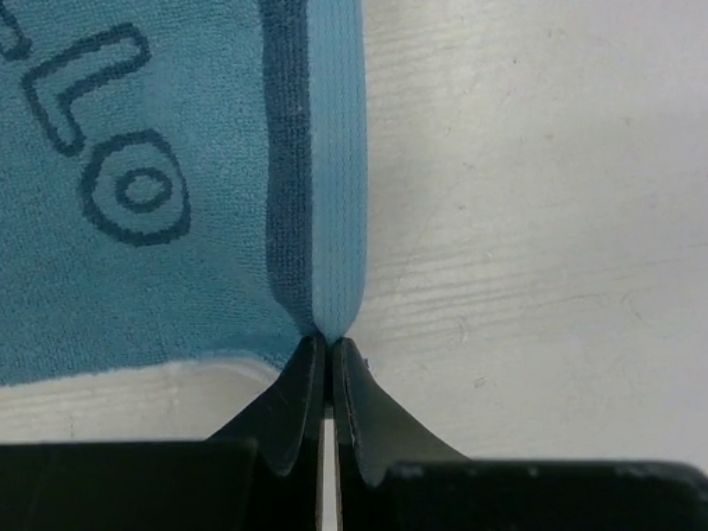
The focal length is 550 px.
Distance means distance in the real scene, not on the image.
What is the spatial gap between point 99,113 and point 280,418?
0.407 ft

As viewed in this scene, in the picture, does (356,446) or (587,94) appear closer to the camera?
(356,446)

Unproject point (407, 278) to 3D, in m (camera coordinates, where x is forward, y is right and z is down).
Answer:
(0.193, 0.019, 0.005)

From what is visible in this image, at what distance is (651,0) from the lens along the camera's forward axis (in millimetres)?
184

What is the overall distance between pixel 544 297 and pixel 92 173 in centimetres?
15.9

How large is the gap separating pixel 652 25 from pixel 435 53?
0.241 feet

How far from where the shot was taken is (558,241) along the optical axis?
0.196 metres

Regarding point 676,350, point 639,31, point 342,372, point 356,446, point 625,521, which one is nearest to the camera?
point 625,521

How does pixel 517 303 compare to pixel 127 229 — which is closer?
pixel 127 229

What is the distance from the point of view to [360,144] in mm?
170

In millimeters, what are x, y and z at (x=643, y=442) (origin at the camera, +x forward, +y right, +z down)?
(215, 114, 70)

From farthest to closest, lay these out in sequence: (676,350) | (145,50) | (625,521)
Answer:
(676,350) → (145,50) → (625,521)

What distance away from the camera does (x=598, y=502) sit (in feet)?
0.104

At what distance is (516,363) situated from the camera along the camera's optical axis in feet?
0.668

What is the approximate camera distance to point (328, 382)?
0.114 metres

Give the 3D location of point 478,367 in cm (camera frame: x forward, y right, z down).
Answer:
(20.2, 4.6, 3.8)

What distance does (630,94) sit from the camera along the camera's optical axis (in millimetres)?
189

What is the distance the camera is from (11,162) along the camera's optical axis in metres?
0.168

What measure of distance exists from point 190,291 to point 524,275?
0.116 m

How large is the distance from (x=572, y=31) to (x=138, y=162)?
0.146 metres

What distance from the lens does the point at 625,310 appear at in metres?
0.204

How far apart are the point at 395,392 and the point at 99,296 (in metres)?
0.108

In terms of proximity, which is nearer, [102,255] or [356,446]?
[356,446]
